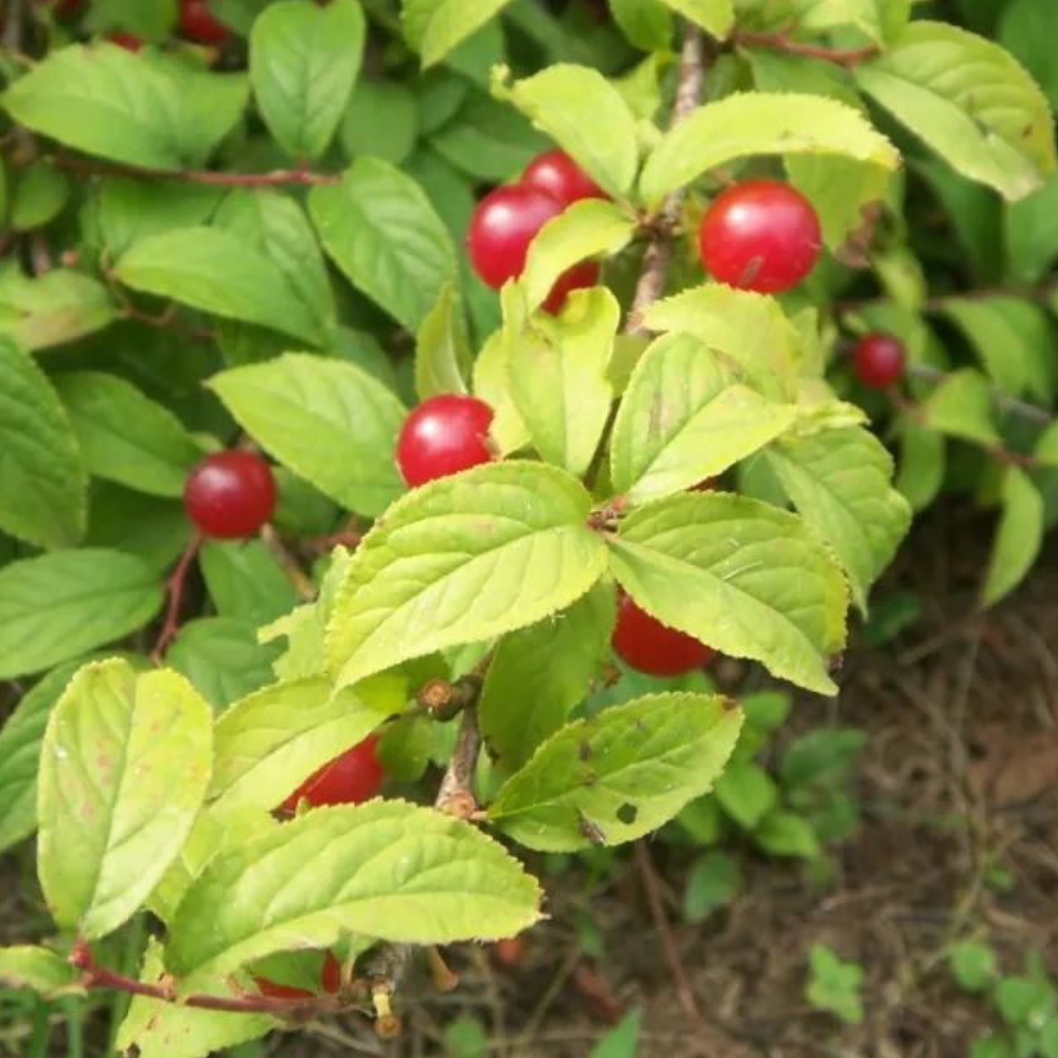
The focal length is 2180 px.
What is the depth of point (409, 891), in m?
0.216
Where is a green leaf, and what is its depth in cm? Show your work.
Pixel: (351, 890)
Edges: (176, 912), (522, 868)
Span in pixels = √((522 − 176)² + (912 − 868)²) = 349 px
Actual span ≈ 3.5 cm
Distance = focal length × actual span / span in pixels = 2180 × 3.5 / 349 = 21.9 cm
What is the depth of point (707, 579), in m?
0.228
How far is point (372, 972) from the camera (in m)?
0.228
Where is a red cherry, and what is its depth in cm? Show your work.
Pixel: (760, 237)
Edges: (701, 238), (819, 233)
Span in pixels = √((819 − 701)² + (238 − 233)²) = 118 px
Actual span ≈ 1.4 cm
Distance = focal length × actual span / span in pixels = 2180 × 1.4 / 118 = 25.9 cm
